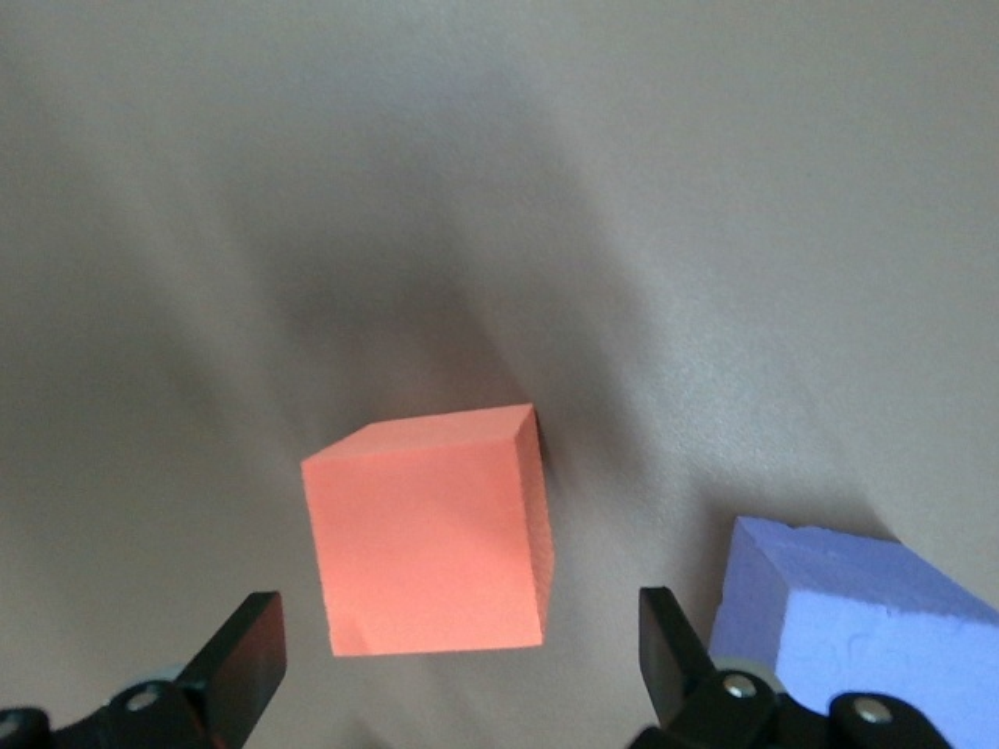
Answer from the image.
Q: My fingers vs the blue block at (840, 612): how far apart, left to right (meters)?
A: 0.100 m to the right to line up with the blue block at (840, 612).
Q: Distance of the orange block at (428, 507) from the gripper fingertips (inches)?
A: I'd put it at 1.1 in.
